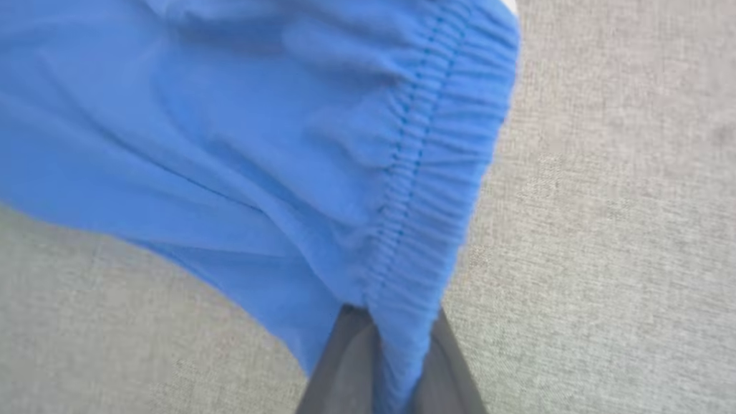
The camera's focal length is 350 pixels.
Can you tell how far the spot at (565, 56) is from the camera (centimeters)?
approx. 16.9 centimeters
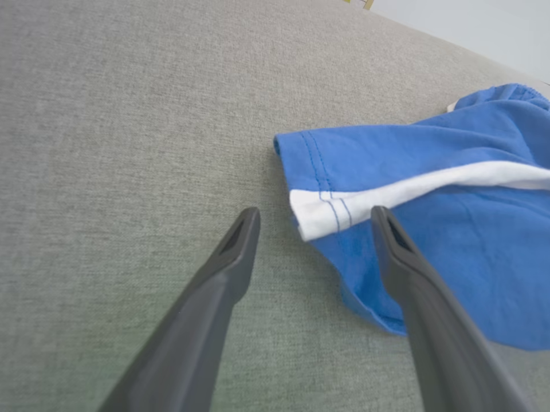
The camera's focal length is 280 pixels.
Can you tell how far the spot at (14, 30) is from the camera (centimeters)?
approx. 14.7 centimeters
